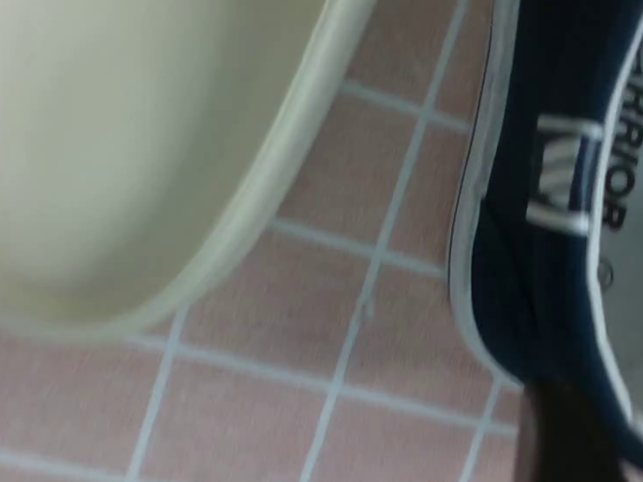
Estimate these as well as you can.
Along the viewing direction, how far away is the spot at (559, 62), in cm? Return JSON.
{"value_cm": 17.3}
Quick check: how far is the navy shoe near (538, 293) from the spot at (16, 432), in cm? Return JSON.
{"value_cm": 15.1}
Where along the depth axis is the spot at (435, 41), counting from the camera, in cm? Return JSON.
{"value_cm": 22.5}
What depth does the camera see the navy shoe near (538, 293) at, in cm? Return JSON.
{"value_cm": 17.4}
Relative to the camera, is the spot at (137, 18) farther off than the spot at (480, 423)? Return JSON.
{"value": false}
